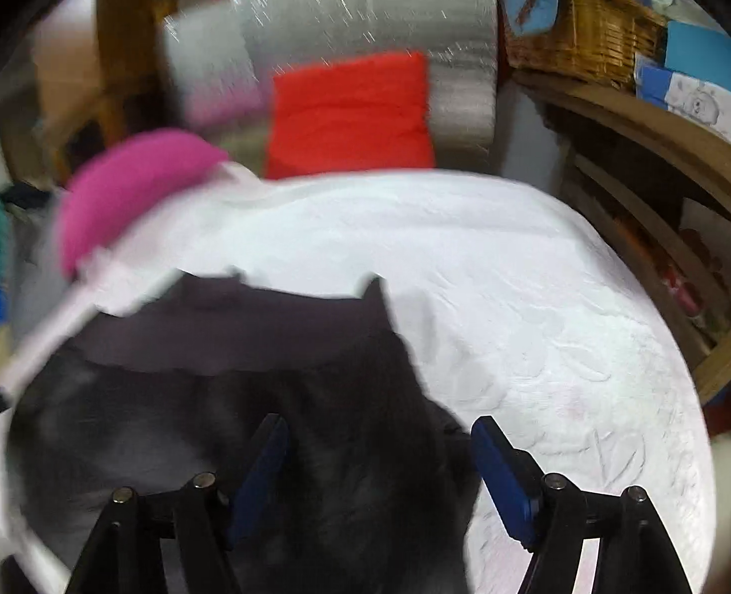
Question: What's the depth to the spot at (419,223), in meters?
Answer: ~0.421 m

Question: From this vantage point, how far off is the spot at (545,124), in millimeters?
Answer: ~681 mm

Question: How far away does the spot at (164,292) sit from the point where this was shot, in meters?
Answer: ~0.313 m

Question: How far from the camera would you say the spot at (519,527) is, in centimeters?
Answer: ~5.7 cm

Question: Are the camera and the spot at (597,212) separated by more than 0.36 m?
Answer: Yep

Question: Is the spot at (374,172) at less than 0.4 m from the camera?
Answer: Nope

